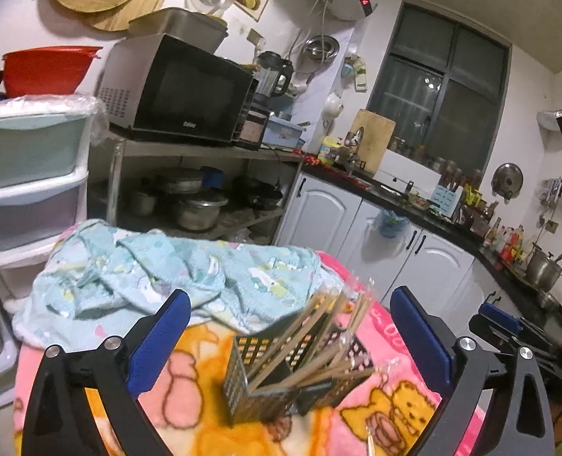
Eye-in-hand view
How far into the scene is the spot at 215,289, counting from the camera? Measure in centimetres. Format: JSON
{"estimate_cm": 42.4}

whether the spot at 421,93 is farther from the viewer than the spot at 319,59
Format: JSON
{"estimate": true}

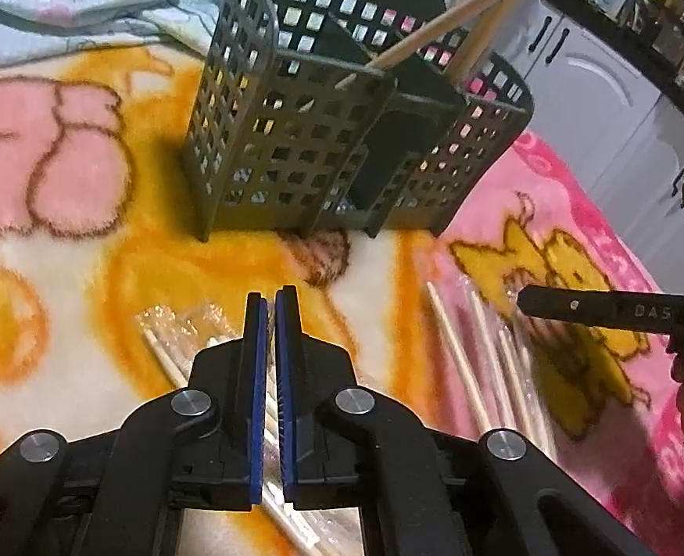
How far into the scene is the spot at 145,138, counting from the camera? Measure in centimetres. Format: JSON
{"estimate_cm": 25.6}

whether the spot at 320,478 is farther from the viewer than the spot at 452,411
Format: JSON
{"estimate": false}

